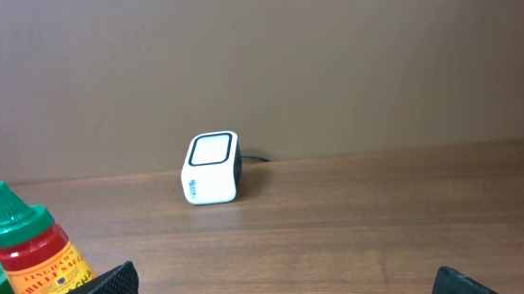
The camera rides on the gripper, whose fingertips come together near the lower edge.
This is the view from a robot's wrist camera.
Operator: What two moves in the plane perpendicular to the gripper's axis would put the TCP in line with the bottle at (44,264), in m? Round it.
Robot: left 0.19 m, down 0.09 m
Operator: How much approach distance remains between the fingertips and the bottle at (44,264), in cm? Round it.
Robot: ~11 cm
